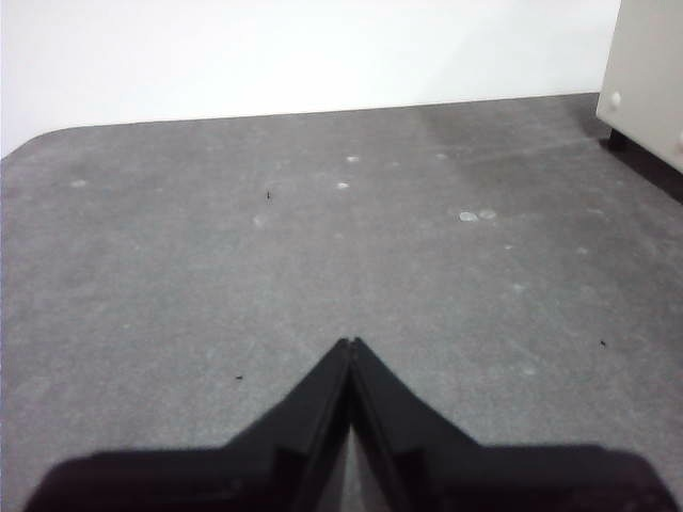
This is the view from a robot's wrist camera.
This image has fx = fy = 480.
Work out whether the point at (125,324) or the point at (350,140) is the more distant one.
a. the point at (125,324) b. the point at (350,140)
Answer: b. the point at (350,140)
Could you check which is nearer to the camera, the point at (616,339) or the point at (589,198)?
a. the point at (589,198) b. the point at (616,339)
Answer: b. the point at (616,339)
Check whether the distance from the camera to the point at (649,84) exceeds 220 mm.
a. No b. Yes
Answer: b. Yes
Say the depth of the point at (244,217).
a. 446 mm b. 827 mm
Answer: a. 446 mm
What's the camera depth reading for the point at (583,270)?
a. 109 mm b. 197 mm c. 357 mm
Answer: c. 357 mm
